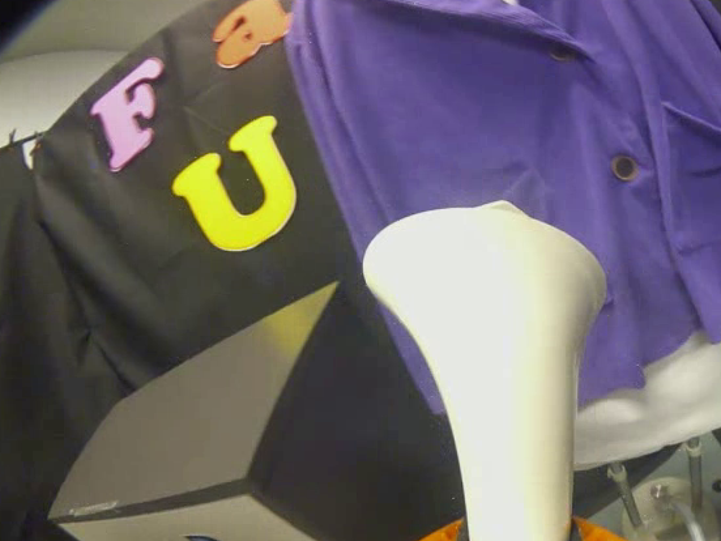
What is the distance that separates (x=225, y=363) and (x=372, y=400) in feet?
0.536

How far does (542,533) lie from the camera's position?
0.304 feet

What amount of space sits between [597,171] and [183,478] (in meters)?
0.387

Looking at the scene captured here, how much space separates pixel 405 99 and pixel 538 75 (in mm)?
106

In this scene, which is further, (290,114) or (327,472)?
(290,114)

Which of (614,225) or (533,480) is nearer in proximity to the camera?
(533,480)

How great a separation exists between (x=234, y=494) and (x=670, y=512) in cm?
90.3

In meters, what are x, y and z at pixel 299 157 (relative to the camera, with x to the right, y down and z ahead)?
(-0.154, -0.293, 0.950)

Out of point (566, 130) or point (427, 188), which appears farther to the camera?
point (427, 188)

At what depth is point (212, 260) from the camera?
102.5cm

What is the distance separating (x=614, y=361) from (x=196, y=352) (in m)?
1.012

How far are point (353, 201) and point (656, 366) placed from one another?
1.011 feet

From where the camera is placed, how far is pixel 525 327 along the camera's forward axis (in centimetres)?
12.0

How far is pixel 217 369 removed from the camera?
0.429 m

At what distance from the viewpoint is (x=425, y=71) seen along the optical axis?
31.5 cm

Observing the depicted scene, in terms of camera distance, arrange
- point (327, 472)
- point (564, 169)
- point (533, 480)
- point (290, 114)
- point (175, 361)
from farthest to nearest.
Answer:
1. point (175, 361)
2. point (290, 114)
3. point (564, 169)
4. point (327, 472)
5. point (533, 480)

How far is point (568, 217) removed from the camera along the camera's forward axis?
306 mm

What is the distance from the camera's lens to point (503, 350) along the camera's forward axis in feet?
0.391

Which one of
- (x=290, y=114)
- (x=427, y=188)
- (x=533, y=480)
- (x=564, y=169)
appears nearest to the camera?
(x=533, y=480)

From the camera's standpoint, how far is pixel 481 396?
0.118 m

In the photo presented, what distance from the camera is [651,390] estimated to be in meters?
0.290

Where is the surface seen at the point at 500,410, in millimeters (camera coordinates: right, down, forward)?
(39, 47, 113)

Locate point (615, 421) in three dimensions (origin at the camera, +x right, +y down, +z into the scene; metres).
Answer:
(0.222, 0.153, 0.307)
